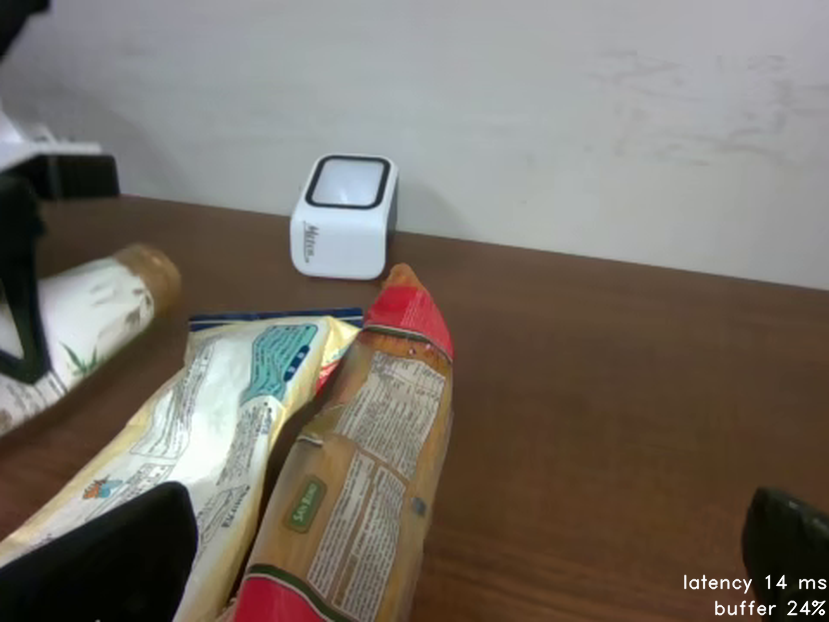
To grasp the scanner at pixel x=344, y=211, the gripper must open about 3.7 inches.
